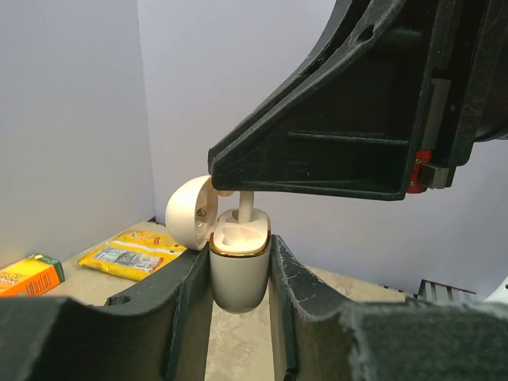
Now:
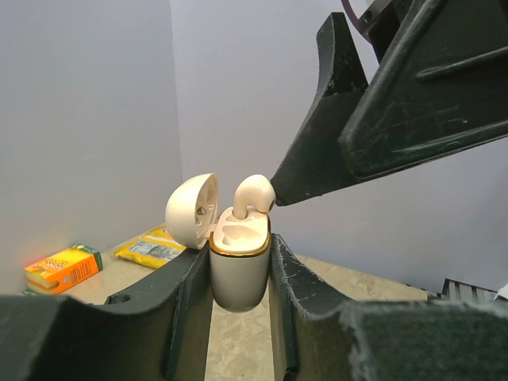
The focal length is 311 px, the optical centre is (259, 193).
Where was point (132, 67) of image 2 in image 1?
[93, 58]
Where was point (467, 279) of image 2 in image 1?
[442, 280]
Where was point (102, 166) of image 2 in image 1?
[62, 167]
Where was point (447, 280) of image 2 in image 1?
[423, 281]
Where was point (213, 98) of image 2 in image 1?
[184, 93]
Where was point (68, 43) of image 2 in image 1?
[15, 28]
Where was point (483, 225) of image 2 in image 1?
[459, 226]
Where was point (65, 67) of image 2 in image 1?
[12, 57]
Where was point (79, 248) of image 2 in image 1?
[37, 259]
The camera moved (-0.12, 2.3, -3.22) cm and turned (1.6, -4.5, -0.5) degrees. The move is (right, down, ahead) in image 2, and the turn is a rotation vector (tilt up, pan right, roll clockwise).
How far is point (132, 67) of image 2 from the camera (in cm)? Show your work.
In image 1: (93, 58)
Lens distortion: small
With the camera's turn undone = (93, 58) rotated by (-1.6, 4.5, 0.5) degrees = (126, 72)
Disparity in x = 126 - 132 = -6 px, too small to triangulate
Estimated depth ≈ 73.6 cm
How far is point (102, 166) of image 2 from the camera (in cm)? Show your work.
In image 1: (62, 167)
Lens distortion: small
With the camera's turn undone = (62, 167) rotated by (-1.6, 4.5, 0.5) degrees = (95, 175)
Disparity in y = 175 - 166 = 9 px, too small to triangulate
Estimated depth ≈ 71.1 cm
